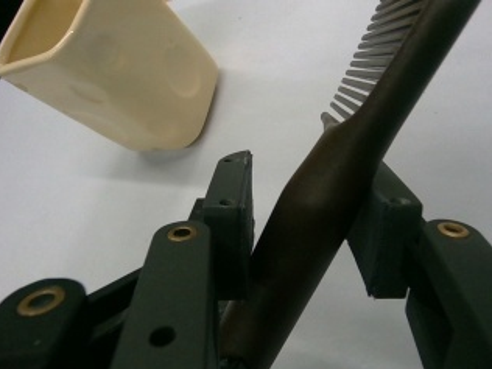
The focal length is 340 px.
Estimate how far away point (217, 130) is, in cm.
25.3
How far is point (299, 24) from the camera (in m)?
0.255
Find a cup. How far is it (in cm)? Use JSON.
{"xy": [105, 58], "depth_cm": 18.0}
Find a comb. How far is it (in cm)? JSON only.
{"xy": [410, 36], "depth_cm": 7.7}
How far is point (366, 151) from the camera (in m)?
0.082
